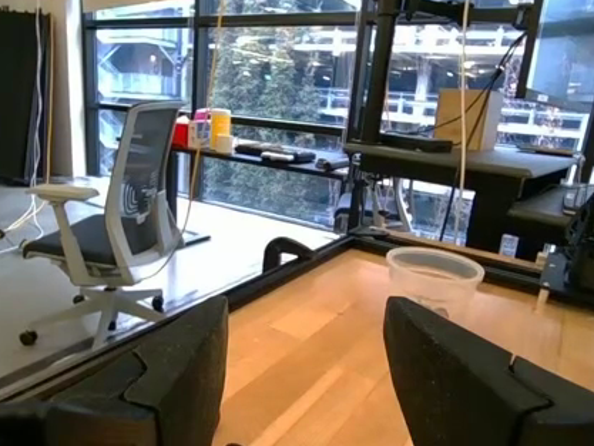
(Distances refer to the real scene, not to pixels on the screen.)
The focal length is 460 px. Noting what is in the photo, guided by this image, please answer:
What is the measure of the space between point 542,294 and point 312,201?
288.8cm

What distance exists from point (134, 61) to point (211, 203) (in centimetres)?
150.9

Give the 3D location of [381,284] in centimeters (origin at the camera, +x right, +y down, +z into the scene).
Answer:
(12.0, 8.8, 67.0)

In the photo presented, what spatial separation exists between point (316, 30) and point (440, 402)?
361.6 cm

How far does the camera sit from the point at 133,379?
0.211ft

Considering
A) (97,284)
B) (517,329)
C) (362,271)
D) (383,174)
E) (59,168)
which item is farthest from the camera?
(59,168)

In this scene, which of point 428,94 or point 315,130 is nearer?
point 428,94

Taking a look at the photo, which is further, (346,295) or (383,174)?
(383,174)

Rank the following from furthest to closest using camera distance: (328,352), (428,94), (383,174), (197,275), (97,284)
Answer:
1. (428,94)
2. (197,275)
3. (97,284)
4. (383,174)
5. (328,352)

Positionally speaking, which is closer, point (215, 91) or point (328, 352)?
point (328, 352)

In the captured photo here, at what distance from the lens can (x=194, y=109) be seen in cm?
398.7

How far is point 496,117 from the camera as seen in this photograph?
1206 mm

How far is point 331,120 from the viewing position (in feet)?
11.32

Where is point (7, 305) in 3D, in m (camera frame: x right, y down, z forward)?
(-1.398, 0.398, 2.116)

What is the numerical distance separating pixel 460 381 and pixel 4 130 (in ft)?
14.72

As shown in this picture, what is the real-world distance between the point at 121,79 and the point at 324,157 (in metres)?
2.90

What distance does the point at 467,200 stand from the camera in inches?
44.80

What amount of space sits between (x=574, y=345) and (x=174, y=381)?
1.964ft

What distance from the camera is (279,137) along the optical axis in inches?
142.83

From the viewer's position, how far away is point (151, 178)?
5.846 ft

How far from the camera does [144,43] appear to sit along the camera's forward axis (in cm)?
410.2

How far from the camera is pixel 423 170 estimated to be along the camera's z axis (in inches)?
42.51

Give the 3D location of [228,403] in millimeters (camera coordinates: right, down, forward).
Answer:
(-57, 151, 376)
